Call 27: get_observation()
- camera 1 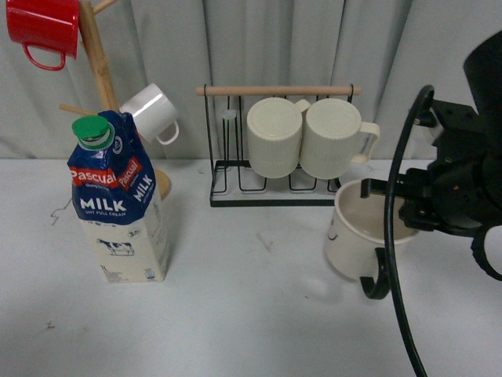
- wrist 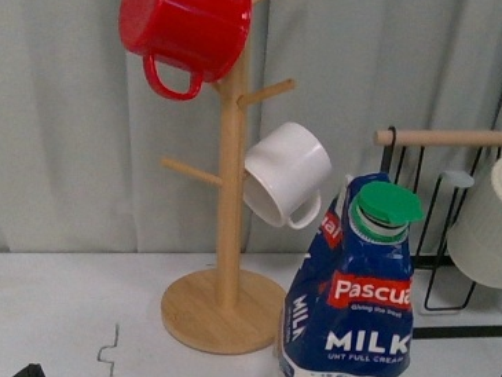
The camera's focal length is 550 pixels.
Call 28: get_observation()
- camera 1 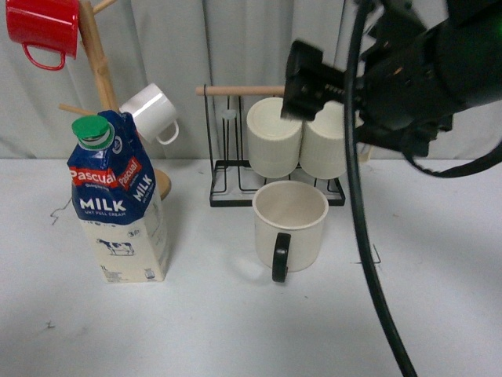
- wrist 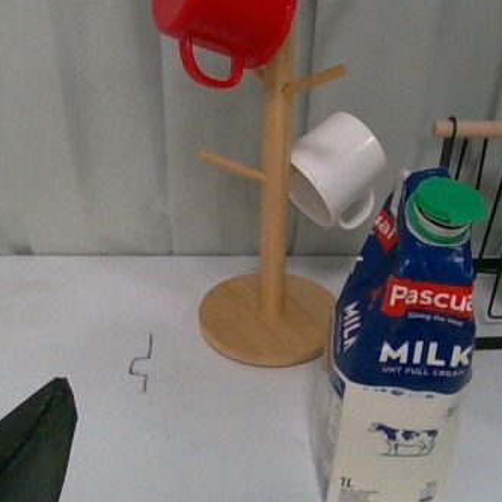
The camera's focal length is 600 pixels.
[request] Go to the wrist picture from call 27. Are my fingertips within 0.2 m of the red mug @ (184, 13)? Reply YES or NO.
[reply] NO
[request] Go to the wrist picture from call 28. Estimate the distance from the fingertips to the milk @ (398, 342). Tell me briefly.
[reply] The gap is 0.204 m.
